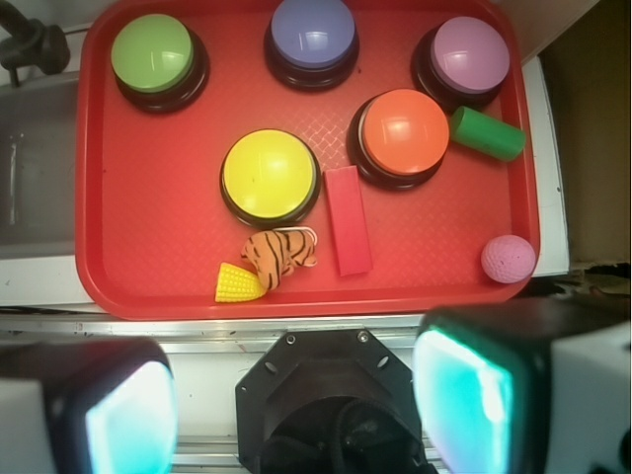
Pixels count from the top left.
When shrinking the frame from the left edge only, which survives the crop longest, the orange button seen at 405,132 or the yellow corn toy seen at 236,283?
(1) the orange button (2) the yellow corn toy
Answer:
(1)
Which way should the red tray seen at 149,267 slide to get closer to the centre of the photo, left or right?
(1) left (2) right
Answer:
(2)
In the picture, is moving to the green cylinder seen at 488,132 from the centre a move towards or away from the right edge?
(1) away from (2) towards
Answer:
(2)
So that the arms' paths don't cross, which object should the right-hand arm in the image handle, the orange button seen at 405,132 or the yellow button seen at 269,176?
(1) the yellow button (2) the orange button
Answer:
(2)
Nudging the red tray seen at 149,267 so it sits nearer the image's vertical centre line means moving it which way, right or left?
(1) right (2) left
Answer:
(1)
